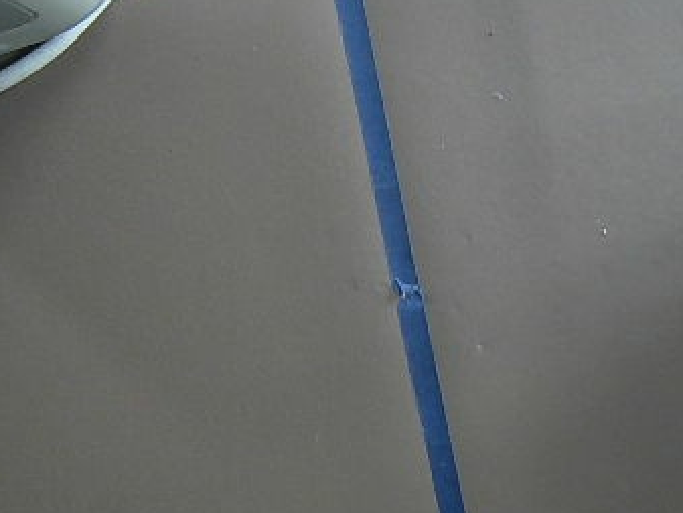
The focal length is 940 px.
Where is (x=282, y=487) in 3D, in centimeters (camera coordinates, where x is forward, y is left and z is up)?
(35.5, 2.2, -8.7)

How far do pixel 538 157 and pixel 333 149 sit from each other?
0.076 meters

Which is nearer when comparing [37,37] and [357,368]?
[37,37]

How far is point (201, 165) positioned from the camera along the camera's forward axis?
353mm

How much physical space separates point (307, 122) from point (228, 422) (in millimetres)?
116

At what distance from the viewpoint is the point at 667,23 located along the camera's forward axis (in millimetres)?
341

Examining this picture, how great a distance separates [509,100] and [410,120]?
37 mm

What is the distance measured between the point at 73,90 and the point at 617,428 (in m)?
0.237

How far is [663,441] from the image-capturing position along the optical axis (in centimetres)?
34.6

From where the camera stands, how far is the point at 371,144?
349 mm

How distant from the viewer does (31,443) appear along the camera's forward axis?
360 mm

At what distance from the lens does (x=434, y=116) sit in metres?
0.347

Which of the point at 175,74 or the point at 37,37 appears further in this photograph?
the point at 175,74

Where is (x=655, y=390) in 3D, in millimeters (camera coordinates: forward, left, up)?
(346, -118, -50)

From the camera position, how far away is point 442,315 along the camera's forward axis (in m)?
0.350

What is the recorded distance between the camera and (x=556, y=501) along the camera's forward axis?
350 millimetres

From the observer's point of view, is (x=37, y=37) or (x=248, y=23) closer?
(x=37, y=37)

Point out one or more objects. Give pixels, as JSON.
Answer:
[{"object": "white cord", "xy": [98, 19]}]
